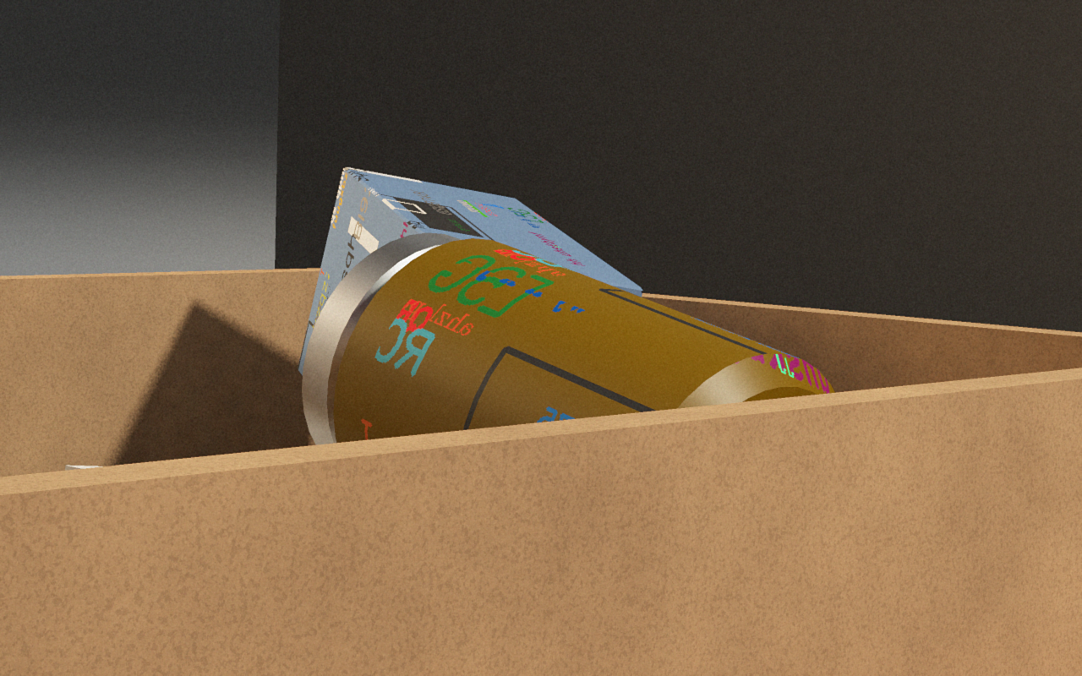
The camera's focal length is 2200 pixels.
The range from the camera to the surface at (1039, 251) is 430 cm.
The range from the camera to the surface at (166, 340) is 80 cm.
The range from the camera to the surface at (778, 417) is 43 cm.
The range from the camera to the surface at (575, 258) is 69 cm.
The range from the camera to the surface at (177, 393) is 81 cm.
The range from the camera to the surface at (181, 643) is 33 cm.
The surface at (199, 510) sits 33 cm from the camera.
